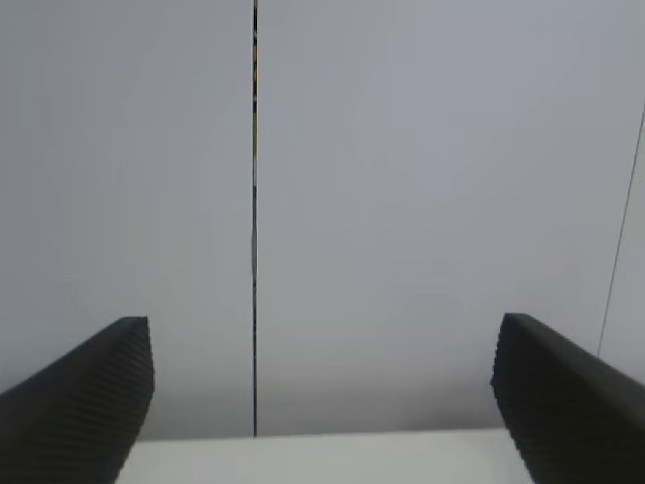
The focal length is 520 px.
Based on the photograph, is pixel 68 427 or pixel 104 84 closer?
pixel 68 427

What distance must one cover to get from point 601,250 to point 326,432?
381 millimetres

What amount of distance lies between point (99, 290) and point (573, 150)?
1.708ft

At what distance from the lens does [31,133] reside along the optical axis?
49.5 cm

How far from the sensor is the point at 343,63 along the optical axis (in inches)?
20.06

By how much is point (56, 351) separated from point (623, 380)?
58.7 centimetres

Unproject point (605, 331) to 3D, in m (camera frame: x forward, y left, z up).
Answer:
(0.625, -0.329, -0.122)

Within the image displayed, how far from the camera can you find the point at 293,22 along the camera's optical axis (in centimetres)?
49.5

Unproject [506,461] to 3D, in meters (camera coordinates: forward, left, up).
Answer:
(0.487, -0.165, -0.216)

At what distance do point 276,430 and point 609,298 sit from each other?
41.9 centimetres

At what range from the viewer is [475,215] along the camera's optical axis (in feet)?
1.855

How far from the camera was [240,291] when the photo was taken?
22.17 inches

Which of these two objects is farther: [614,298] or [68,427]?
[614,298]

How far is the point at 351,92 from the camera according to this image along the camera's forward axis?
0.518m

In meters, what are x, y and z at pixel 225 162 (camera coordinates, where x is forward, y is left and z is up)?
(0.521, 0.104, 0.066)

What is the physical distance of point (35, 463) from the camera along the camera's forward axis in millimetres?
78

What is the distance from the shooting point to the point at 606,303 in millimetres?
615

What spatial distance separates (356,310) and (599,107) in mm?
335

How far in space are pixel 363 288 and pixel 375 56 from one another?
0.800 feet

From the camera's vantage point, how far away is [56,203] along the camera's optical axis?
20.27 inches

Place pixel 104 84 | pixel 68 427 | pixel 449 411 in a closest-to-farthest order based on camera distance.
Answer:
pixel 68 427 < pixel 104 84 < pixel 449 411

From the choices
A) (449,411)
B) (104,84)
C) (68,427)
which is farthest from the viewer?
(449,411)

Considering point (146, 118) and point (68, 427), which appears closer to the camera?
point (68, 427)
